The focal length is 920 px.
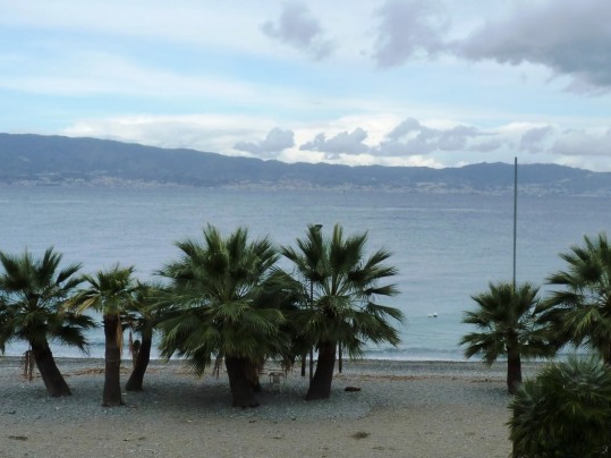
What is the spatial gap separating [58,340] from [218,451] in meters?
7.11

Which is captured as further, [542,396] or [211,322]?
[211,322]

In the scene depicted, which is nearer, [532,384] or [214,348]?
[532,384]

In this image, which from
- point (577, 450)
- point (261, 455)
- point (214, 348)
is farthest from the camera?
point (214, 348)

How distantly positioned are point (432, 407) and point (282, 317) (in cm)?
424

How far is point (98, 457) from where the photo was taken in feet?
49.9

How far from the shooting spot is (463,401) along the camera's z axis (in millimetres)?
21012

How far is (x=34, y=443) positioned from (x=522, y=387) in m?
8.71

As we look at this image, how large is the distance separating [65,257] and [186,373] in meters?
58.3

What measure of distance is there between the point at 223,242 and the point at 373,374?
9.96m

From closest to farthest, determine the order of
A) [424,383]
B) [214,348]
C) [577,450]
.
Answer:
[577,450] < [214,348] < [424,383]

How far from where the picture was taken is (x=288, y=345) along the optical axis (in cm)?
1901

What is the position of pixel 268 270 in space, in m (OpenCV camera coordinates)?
(-0.79, 0.90, 19.77)

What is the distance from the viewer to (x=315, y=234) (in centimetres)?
1956

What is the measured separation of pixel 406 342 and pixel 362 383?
18.0m

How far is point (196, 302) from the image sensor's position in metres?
18.9

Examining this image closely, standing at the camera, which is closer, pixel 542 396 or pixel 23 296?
pixel 542 396

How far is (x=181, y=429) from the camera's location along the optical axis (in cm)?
1756

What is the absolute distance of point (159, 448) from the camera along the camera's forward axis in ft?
52.1

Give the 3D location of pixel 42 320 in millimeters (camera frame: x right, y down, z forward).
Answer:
(-5556, 1966, 20045)

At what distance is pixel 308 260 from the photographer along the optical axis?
19.9 m

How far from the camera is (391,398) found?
21604 mm

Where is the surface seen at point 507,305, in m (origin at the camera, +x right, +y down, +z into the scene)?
(4.73, 1.79, 21.19)
